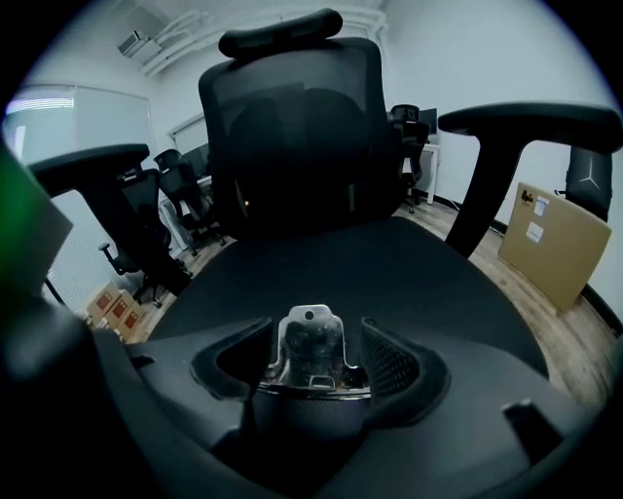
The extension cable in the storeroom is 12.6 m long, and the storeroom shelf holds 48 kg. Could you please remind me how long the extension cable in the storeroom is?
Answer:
12.6 m
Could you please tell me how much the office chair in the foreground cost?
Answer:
Can't tell from the photo.
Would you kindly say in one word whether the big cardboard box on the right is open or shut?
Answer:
Shut
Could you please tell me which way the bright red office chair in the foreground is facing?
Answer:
The office chair in the foreground is black rather than red, and its seat faces the camera.
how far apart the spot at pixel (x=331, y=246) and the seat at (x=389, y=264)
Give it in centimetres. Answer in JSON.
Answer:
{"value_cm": 11}
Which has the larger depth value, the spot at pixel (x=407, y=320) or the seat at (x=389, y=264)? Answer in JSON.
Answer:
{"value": "seat at (x=389, y=264)"}
